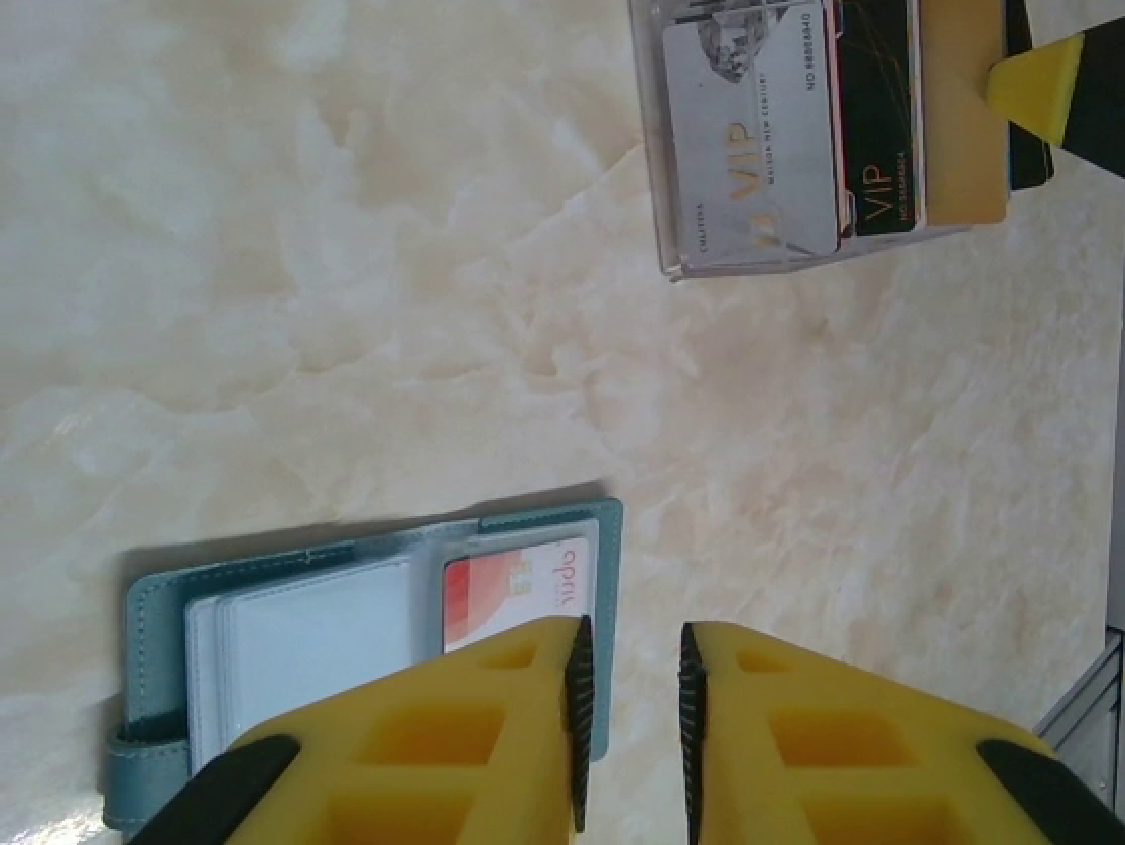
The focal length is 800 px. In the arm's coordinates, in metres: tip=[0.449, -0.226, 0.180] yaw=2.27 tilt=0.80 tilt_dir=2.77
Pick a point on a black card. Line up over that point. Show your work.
Black card: at (880, 170)
Going straight down, the gripper lands at: (238, 444)
Offset right in the picture ~ 0.208 m
Offset up in the picture ~ 0.087 m
Picture right, in the arm's axes = (cos(yaw), sin(yaw)) = (cos(2.27), sin(2.27)) = (-0.644, 0.765)
Picture up, in the arm's axes = (-sin(yaw), cos(yaw)) = (-0.765, -0.644)
Move = offset right * picture right + offset up * picture up = 0.208 * (-0.644, 0.765) + 0.087 * (-0.765, -0.644) = (-0.201, 0.103) m
Target = tip + move = (0.449, -0.226) + (-0.201, 0.103) = (0.248, -0.123) m
Distance to move = sqrt((-0.201)**2 + 0.103**2) = 0.226 m
Lined up already (within 0.02 m)? 0.226 >= 0.02, so no
